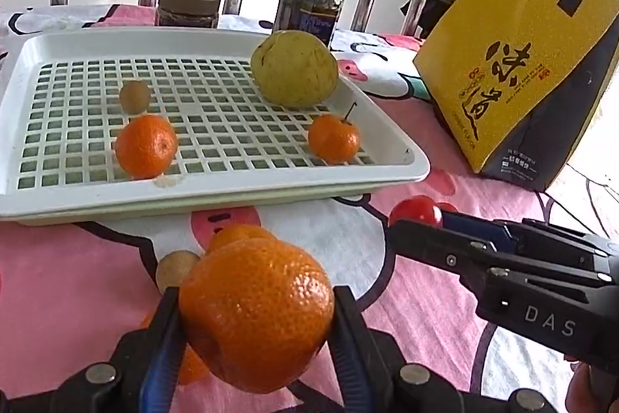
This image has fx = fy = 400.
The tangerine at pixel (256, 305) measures 3.9 cm across.
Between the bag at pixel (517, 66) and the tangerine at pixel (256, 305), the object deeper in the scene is the bag.
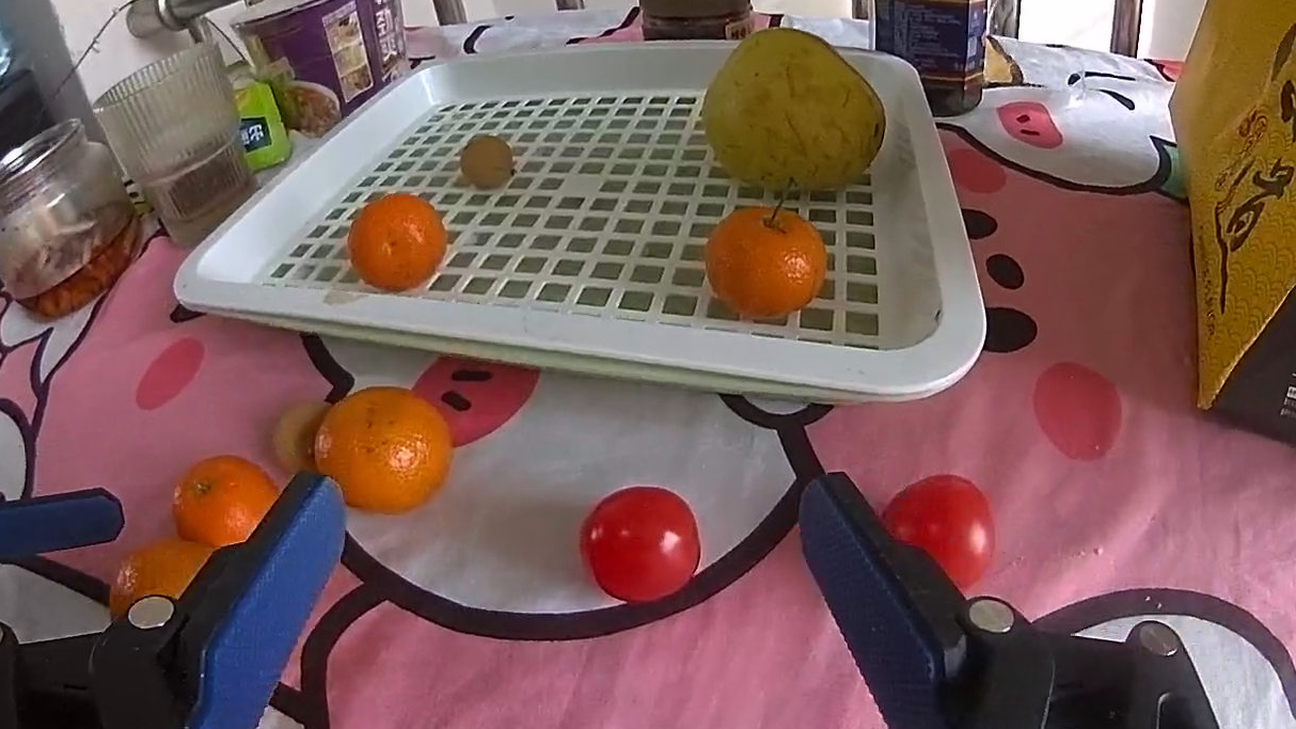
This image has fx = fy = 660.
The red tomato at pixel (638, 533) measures 2.8 cm across.
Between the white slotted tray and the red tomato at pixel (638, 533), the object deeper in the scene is the white slotted tray.
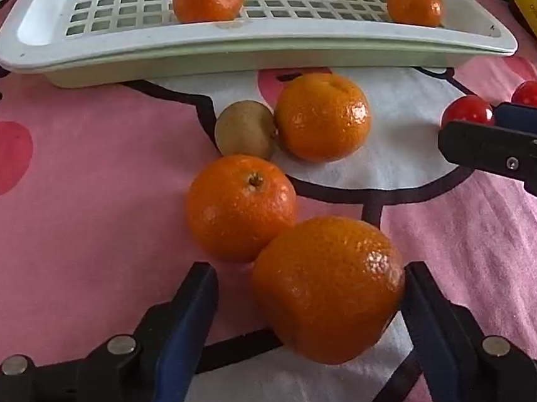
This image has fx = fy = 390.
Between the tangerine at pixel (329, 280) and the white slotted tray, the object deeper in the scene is the white slotted tray.
